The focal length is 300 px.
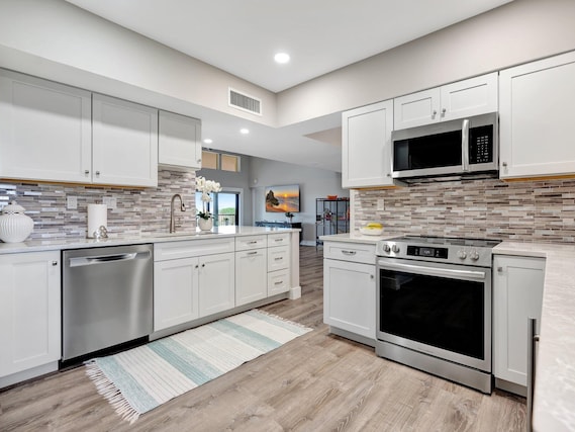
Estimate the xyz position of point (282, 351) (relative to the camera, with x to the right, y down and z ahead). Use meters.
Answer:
(-0.04, 1.12, 2.50)

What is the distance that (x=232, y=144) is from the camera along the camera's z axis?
15.9ft

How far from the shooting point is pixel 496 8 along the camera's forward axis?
2.18 metres

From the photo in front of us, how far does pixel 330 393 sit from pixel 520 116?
229 centimetres

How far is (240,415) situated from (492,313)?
1.68 m

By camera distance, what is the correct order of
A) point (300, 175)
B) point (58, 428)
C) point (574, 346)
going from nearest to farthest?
point (574, 346), point (58, 428), point (300, 175)

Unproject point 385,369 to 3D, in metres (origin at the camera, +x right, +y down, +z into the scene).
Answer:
(0.72, 1.13, 2.20)

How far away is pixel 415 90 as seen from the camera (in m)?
2.61

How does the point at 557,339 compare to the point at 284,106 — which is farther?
the point at 284,106

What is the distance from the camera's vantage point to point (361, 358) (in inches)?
93.6

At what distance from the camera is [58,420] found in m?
1.73

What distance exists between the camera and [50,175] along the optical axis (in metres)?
2.46

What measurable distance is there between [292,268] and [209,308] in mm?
1269

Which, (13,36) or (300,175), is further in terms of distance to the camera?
(300,175)

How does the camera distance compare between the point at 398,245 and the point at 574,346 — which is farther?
the point at 398,245

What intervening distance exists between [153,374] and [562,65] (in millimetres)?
3483

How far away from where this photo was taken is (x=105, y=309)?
242 cm

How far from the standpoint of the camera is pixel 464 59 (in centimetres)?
234

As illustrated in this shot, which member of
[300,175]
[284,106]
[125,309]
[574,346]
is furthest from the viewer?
[300,175]

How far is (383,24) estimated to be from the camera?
2415 mm

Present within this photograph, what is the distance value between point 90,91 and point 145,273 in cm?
164

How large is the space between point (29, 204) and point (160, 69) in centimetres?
157

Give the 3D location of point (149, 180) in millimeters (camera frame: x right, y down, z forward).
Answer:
(-1358, -348, 3037)
